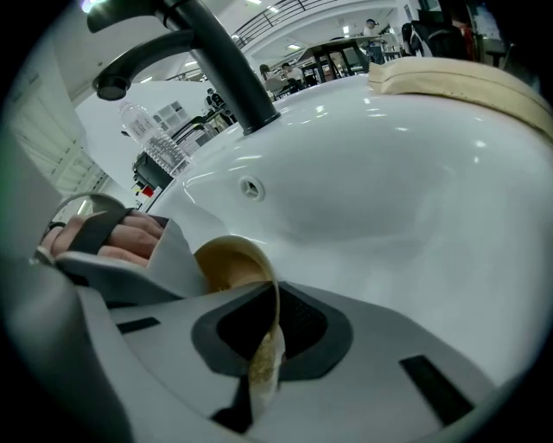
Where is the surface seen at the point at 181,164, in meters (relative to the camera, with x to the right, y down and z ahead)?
(-0.231, -0.131, 0.263)

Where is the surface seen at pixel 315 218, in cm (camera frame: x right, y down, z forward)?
(3.3, 0.0, 10.9)

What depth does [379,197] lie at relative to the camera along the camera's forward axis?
7.3 centimetres

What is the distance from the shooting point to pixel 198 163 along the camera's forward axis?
204 millimetres

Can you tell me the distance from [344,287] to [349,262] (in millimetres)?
22

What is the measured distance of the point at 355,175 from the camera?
7.3 centimetres

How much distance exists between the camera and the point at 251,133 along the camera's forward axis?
0.385 feet

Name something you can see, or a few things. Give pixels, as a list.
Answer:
- beige strip (467, 82)
- black faucet (220, 65)
- tan bowl (226, 260)

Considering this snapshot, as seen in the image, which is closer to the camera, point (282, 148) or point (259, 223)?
point (282, 148)

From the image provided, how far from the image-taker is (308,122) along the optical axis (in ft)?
0.261

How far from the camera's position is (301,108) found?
95mm

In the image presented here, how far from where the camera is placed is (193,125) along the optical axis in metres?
0.745

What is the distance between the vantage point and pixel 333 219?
0.331ft

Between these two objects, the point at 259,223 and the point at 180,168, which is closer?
the point at 259,223

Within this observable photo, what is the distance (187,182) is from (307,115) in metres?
0.209

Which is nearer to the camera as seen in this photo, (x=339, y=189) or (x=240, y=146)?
(x=339, y=189)

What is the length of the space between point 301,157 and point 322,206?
4.0 cm

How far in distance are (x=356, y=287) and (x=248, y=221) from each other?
13.5cm
